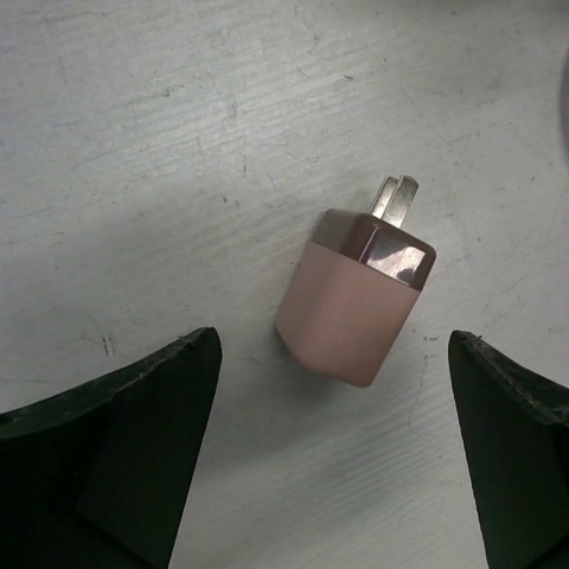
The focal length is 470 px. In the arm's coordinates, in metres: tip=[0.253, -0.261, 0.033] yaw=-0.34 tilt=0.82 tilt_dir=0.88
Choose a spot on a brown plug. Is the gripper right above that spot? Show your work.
Brown plug: pixel (359, 279)
Spot straight below the gripper: (332, 341)
Offset right in the picture ≈ 0.002 m
Offset up in the picture ≈ 0.022 m
Picture right, in the arm's axes = (cos(yaw), sin(yaw)) = (cos(-0.34), sin(-0.34)) = (0.943, -0.333)
Picture up, in the arm's axes = (-sin(yaw), cos(yaw)) = (0.333, 0.943)
Move = offset right × picture right + offset up × picture up = 0.002 × (0.943, -0.333) + 0.022 × (0.333, 0.943) = (0.009, 0.020) m
Target = tip + move = (0.253, -0.261) + (0.009, 0.020) = (0.262, -0.241) m
Length of the move = √(0.009² + 0.020²) = 0.022 m
Lined up (within 0.02 m)? 0.022 ≥ 0.02, so no
